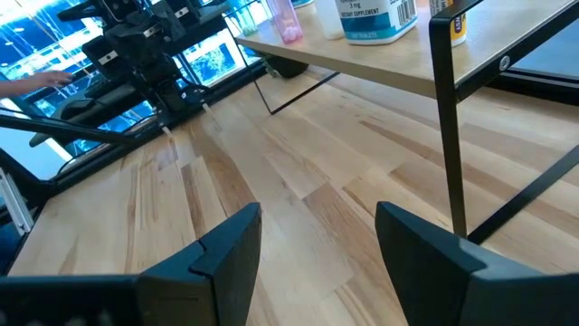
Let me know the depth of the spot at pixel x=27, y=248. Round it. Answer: Maybe 51 centimeters.
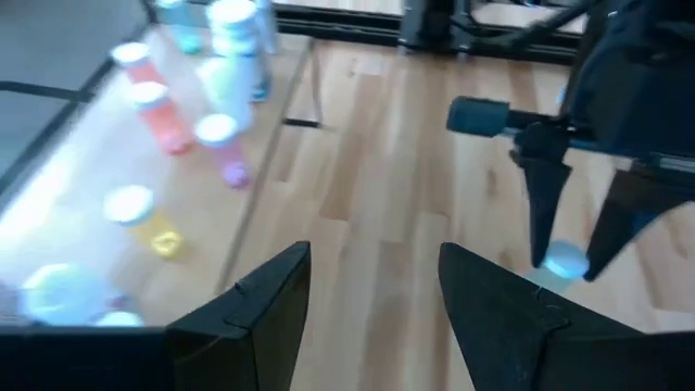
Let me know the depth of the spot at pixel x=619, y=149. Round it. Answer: Maybe 19 centimeters.
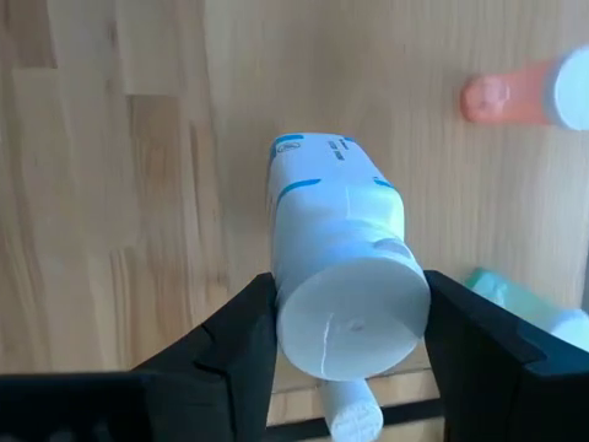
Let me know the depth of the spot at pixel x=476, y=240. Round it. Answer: Maybe 20 centimeters.
